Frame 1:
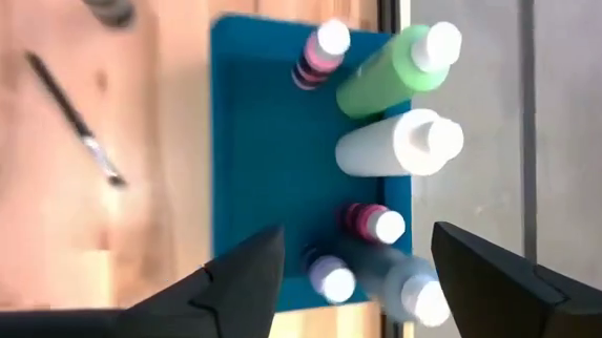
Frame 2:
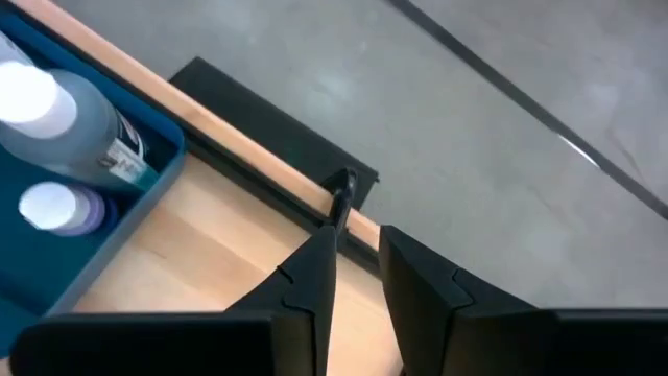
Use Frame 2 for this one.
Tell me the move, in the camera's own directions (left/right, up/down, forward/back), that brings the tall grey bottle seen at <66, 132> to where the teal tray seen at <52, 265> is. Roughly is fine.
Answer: 0.10 m left, 0.09 m down, 0.11 m forward.
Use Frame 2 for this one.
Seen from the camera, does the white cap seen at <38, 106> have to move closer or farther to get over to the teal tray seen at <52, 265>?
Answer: Farther.
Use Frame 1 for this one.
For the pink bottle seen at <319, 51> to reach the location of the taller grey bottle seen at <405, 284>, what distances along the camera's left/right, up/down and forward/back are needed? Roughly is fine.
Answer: 0.06 m right, 0.18 m down, 0.04 m back.
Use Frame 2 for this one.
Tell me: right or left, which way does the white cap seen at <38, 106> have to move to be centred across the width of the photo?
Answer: Right.
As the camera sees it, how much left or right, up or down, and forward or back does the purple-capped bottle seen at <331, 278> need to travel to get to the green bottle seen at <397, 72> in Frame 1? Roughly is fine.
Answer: 0.05 m right, 0.16 m up, 0.02 m back.
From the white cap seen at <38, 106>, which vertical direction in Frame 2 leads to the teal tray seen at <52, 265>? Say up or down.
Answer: Down.
